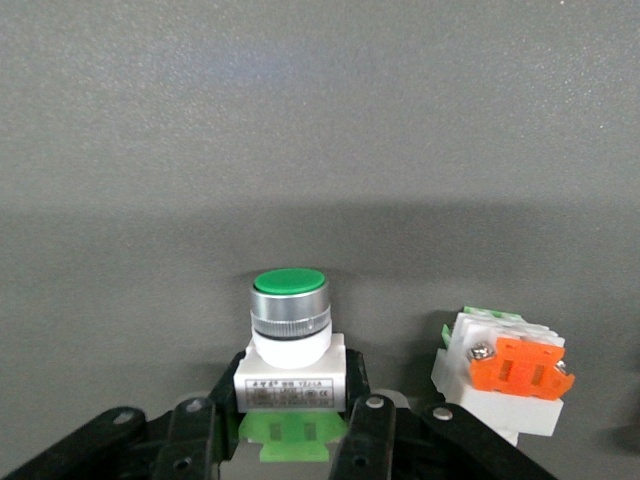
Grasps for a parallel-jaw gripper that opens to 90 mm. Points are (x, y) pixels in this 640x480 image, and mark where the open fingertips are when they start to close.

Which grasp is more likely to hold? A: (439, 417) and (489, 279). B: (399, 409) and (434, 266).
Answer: A

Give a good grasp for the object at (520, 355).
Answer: [[453, 445], [543, 261]]

